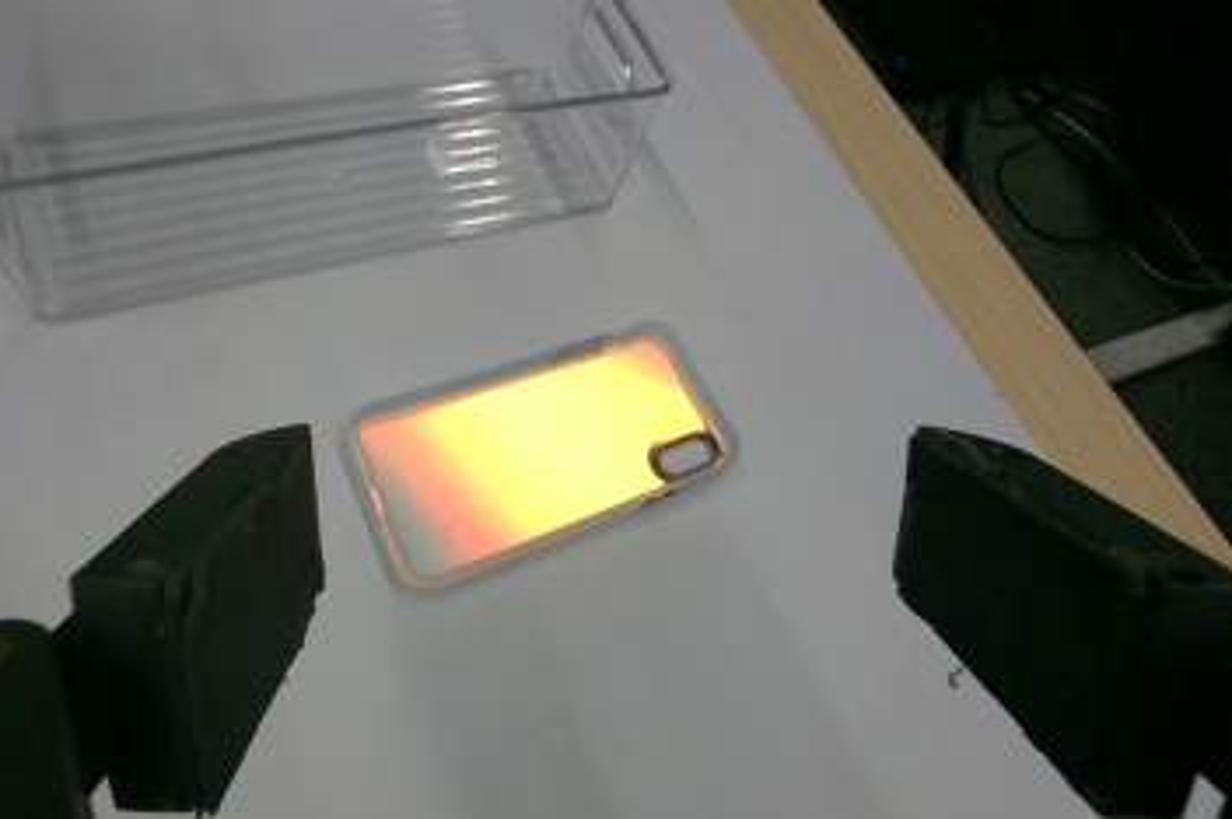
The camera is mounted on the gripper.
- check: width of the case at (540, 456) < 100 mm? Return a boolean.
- true
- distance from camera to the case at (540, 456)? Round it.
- 30 cm
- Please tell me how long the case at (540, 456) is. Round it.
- 15 cm
